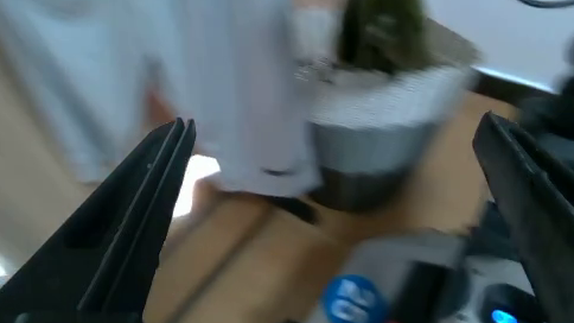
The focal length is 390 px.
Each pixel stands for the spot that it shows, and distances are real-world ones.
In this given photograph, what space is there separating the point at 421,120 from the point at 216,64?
0.48 m

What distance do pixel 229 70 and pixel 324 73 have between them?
0.21 metres

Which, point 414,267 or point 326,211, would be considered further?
point 326,211

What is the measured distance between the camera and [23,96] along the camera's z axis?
0.72 metres

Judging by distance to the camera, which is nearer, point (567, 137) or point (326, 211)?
point (567, 137)

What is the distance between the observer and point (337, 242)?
1.06 m

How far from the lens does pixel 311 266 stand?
3.339ft

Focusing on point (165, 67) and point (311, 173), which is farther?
point (311, 173)

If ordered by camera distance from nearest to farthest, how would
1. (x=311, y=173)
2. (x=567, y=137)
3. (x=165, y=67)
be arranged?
(x=567, y=137) → (x=165, y=67) → (x=311, y=173)

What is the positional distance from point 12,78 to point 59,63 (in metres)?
0.09

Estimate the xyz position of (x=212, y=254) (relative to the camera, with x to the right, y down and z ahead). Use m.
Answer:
(-0.195, 0.246, 1.055)

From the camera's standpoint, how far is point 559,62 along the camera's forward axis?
120.2 centimetres

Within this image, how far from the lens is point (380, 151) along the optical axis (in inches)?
36.01

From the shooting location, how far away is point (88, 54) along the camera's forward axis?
69.3cm

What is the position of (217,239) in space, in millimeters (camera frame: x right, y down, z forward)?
(-188, 211, 1086)

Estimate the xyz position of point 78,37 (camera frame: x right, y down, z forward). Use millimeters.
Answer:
(-358, -214, 675)

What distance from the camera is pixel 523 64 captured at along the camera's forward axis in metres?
1.28

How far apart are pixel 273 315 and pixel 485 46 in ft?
3.68

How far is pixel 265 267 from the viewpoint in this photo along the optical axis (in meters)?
1.02

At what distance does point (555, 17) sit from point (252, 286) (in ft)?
3.91

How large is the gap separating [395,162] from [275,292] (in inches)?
17.35

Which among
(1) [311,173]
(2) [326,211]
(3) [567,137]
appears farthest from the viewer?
(2) [326,211]

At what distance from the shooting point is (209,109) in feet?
2.54
